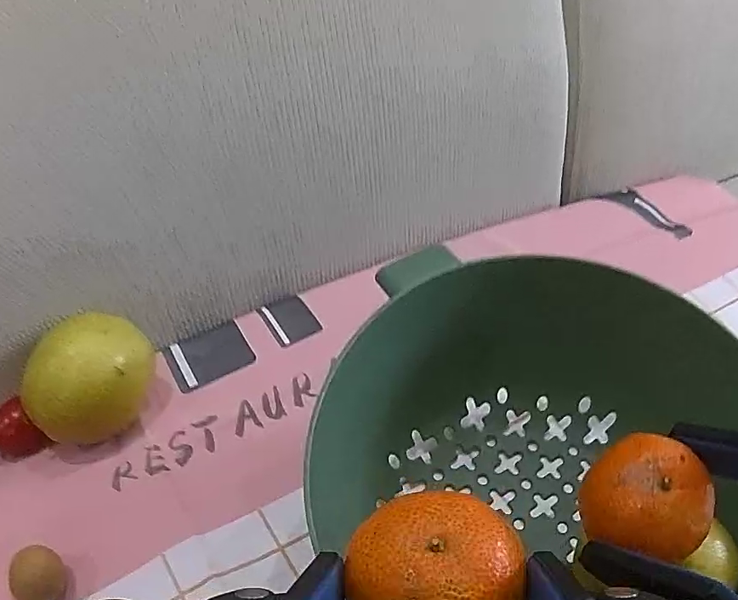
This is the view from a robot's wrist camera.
depth from camera for point [150, 237]
Measure in mm. Answer in JSON. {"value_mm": 321}
Let me know whether point [285, 271] is farther from the camera than 770 mm. Answer in JSON. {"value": false}
Point [570, 490] — depth in mm? Answer in JSON. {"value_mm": 276}
Depth of point [447, 571] from the viewer in mm? Answer in JSON. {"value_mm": 124}
Looking at this photo, is point [518, 170] farther from the camera than point [265, 496]? Answer in JSON. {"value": true}
